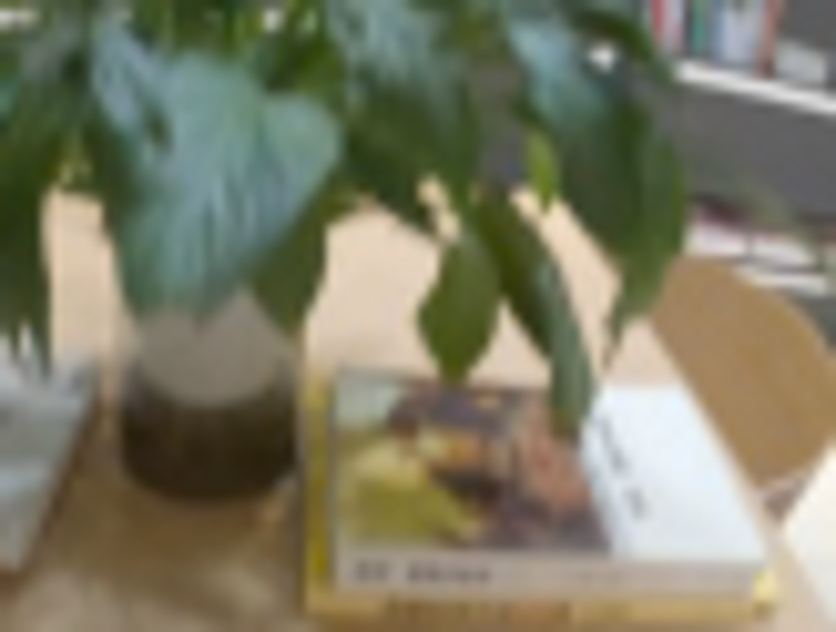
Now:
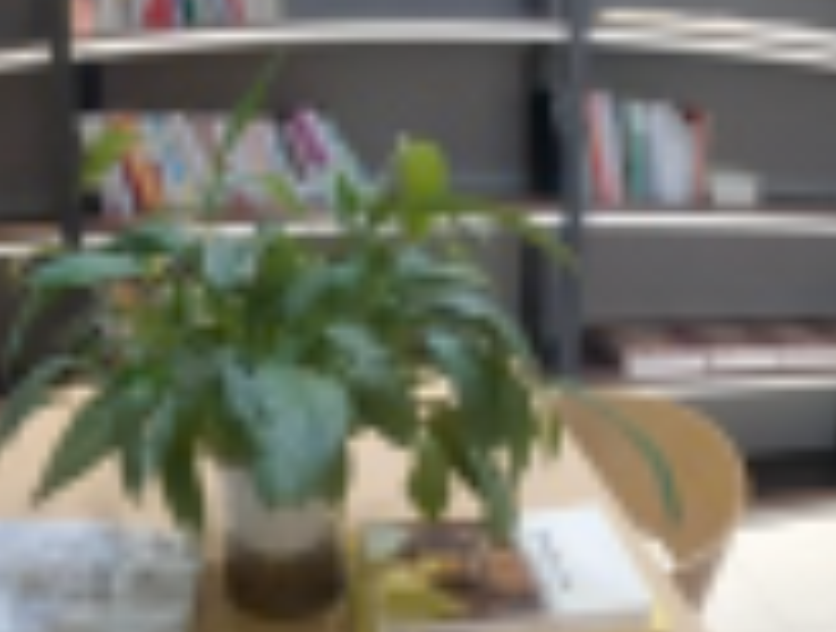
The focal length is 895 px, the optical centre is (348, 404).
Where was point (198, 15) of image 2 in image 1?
out of view
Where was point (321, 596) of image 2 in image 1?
[258, 473]
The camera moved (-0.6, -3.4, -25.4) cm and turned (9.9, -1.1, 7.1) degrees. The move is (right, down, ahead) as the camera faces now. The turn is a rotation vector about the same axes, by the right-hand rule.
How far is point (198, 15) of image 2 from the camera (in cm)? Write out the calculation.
Match in image 1: out of view, so can't triangulate
Depth by eye: about 180.7 cm
